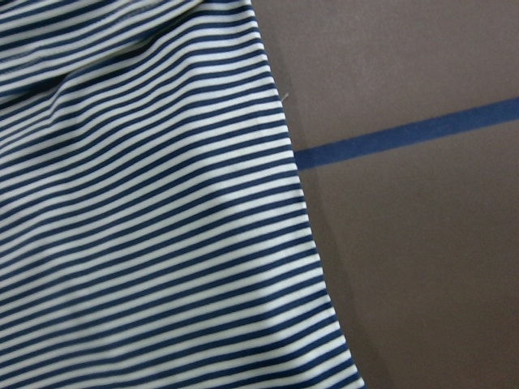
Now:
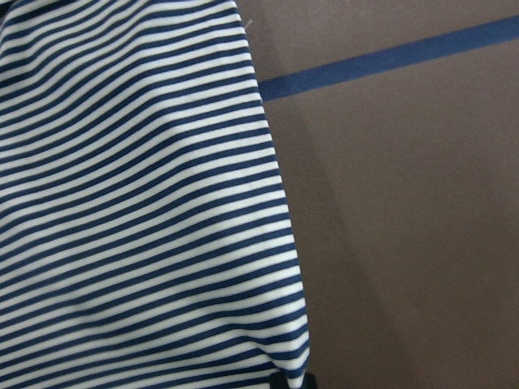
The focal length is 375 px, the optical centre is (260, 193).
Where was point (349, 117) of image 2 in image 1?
[399, 183]
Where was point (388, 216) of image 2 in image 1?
[441, 284]
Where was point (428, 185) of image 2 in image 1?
[482, 252]
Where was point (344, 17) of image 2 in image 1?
[392, 86]
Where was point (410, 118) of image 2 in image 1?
[461, 185]
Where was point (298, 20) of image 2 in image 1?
[346, 90]
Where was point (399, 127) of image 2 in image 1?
[450, 194]
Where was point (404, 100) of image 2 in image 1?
[454, 168]
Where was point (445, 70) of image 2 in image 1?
[496, 137]
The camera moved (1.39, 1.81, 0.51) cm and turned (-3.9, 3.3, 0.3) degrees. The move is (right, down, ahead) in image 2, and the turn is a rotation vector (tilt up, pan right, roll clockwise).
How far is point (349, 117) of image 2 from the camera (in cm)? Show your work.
Match in image 1: (399, 183)
Lens distortion: small
Corrected for the turn = (399, 183) rotated by (3.9, -3.3, -0.3) degrees = (375, 157)
Disparity in y = 157 - 117 = 40 px
Pixels from centre = 157 - 193 = -36 px
Depth = (focal length * move down - pixels from centre * move ahead) / disparity = (375 * 1.81 - (-36) * 0.51) / 40 = (678.75 - (-18.36)) / 40 = 697.11 / 40 = 17.4 cm
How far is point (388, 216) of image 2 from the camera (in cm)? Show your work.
Match in image 1: (441, 284)
Lens distortion: small
Corrected for the turn = (441, 284) rotated by (3.9, -3.3, -0.3) degrees = (413, 255)
Disparity in y = 255 - 216 = 39 px
Pixels from centre = 255 - 193 = 62 px
Depth = (focal length * move down - pixels from centre * move ahead) / disparity = (375 * 1.81 - 62 * 0.51) / 39 = (678.75 - 31.62) / 39 = 647.13 / 39 = 16.6 cm
